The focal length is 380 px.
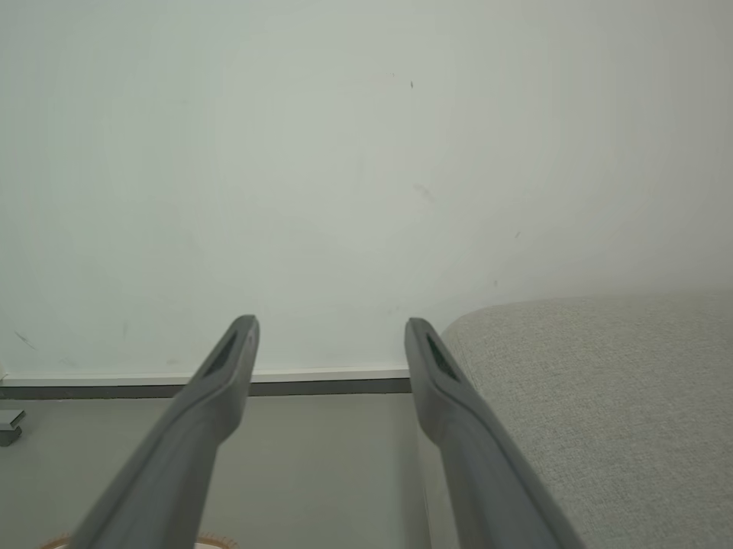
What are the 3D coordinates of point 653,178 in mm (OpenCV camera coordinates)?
(464, -155, 634)

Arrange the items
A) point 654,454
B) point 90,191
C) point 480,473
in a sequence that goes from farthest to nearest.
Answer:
point 90,191
point 654,454
point 480,473

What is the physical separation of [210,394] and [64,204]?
2.616ft

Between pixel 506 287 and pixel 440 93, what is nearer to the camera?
pixel 440 93

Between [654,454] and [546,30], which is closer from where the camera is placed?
[654,454]

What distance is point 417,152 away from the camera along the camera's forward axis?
62.0cm

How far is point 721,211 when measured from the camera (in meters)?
0.65

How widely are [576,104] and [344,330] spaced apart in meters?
0.54

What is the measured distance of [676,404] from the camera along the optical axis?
27.6 cm

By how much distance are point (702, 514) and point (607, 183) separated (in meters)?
0.56

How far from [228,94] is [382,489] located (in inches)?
27.25

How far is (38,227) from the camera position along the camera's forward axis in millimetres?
666

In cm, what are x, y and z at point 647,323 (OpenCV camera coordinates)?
(27.3, 4.8, 37.3)

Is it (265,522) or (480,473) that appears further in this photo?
(265,522)

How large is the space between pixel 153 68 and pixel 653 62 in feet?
2.45

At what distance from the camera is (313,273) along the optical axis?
0.70 m

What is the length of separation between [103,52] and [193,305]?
448 mm

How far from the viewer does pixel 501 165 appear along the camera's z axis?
0.63 metres

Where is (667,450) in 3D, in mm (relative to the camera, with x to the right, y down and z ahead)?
(200, 116, 244)

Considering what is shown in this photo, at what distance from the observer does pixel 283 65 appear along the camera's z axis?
1.872ft

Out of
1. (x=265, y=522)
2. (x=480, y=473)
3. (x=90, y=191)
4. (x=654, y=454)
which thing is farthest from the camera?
(x=90, y=191)

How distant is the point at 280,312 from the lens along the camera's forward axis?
735mm

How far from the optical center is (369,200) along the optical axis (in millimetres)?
649
